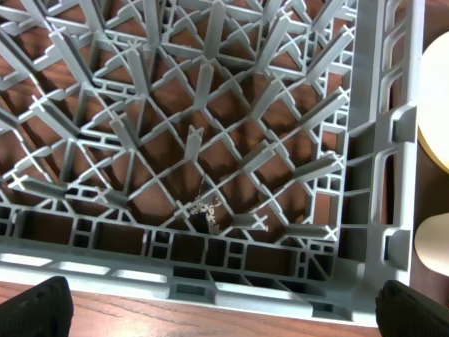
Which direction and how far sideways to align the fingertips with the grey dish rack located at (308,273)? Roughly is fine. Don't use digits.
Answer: Right eight centimetres
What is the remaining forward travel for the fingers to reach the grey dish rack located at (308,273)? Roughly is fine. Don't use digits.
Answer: Seventeen centimetres
